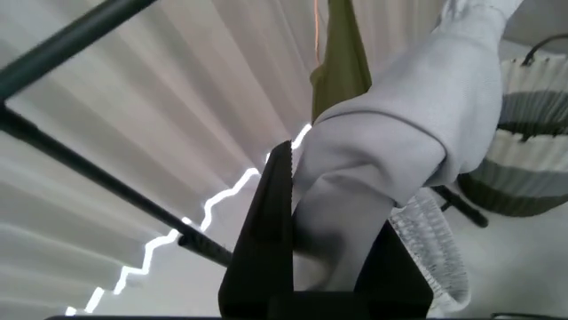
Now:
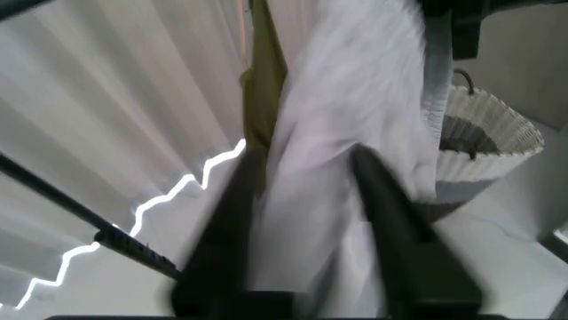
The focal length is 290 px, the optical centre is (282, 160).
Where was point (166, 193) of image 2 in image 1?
[231, 187]
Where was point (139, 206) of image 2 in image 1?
[208, 200]
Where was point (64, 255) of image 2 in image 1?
[146, 245]
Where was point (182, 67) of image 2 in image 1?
[241, 62]
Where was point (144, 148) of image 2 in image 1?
[209, 145]
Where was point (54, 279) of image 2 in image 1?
[140, 267]
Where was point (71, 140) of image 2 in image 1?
[146, 142]
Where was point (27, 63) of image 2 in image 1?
[107, 75]
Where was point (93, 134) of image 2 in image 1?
[164, 135]
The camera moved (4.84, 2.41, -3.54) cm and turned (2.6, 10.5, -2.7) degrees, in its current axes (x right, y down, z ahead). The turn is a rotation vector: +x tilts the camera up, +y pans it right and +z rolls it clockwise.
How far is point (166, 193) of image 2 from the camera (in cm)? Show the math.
Same point in image 1: (231, 187)
Lens distortion: small
Corrected for the turn = (231, 187) rotated by (-2.6, -10.5, 2.7) degrees = (172, 198)
Shift in x = 172 - 166 = 6 px, too small to triangulate
Estimated depth ≈ 154.9 cm
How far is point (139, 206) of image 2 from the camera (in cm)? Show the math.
Same point in image 1: (208, 200)
Lens distortion: small
Corrected for the turn = (208, 200) rotated by (-2.6, -10.5, 2.7) degrees = (145, 212)
Shift in x = 145 - 139 = 6 px, too small to triangulate
Estimated depth ≈ 149.8 cm
